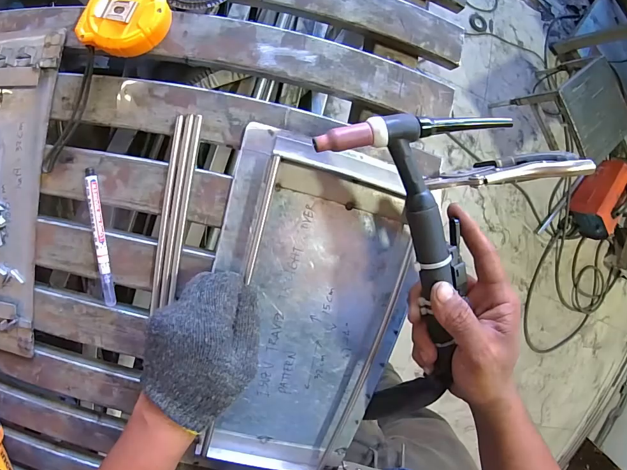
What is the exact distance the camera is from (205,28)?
32.4 cm

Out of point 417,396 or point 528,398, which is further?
point 528,398

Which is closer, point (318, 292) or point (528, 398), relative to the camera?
point (318, 292)

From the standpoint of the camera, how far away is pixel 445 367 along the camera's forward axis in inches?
12.50

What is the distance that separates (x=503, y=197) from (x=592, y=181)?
438 mm

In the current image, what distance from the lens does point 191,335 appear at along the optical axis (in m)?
0.28

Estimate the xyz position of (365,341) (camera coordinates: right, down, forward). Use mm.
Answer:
(57, 109, 402)

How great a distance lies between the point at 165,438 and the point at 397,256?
283 mm

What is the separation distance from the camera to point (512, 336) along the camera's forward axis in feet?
0.94

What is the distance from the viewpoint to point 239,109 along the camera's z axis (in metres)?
0.34

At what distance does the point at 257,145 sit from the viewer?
0.35m

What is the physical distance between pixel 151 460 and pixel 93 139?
111.3cm

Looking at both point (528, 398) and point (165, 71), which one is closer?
point (165, 71)

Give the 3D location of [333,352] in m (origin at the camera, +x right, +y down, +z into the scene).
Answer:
(0.023, 0.120, 0.392)

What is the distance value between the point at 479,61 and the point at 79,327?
148.1 cm

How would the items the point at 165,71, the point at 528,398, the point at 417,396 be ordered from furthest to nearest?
1. the point at 528,398
2. the point at 165,71
3. the point at 417,396

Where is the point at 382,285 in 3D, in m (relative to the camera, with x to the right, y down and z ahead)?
(0.072, 0.050, 0.400)

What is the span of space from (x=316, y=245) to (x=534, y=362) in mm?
1680

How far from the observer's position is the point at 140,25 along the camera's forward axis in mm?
278

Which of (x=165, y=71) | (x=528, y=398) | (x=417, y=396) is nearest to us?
(x=417, y=396)

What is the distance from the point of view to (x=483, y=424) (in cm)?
31.6

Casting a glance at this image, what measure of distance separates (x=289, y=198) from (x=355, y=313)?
132 mm

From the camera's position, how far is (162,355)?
0.29 meters
